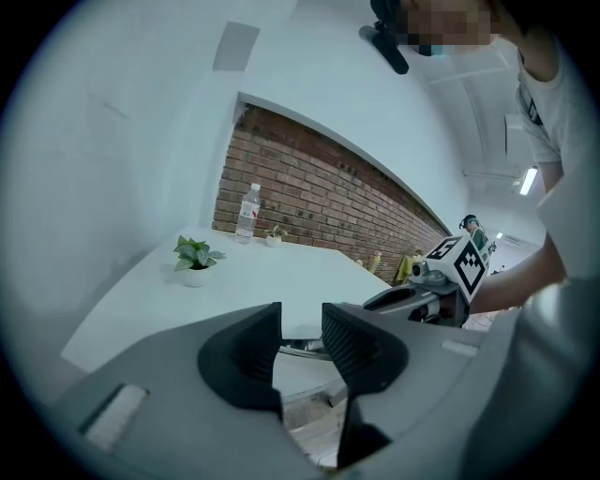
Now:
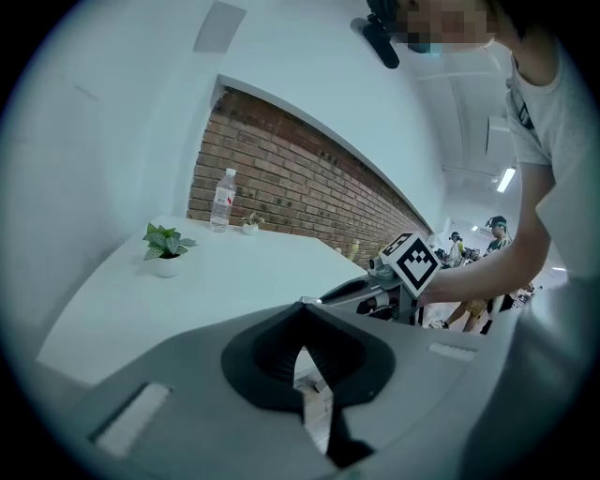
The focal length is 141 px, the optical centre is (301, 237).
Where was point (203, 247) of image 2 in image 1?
[230, 259]
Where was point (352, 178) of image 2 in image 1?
[373, 189]
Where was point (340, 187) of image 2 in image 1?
[361, 199]
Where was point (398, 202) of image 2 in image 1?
[420, 211]
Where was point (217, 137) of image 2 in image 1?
[241, 152]
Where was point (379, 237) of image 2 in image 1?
[401, 248]
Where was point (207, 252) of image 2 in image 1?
[233, 263]
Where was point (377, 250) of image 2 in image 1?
[402, 261]
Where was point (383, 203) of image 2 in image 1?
[405, 213]
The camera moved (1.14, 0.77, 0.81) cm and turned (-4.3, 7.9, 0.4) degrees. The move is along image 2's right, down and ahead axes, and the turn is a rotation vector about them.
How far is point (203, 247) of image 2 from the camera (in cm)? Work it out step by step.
Same point in image 1: (230, 259)
Lens distortion: too large to triangulate
Depth by eye ≈ 34.0 cm
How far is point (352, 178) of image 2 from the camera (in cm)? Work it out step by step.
Same point in image 1: (373, 189)
Lens distortion: too large to triangulate
Depth by eye ≈ 111.0 cm
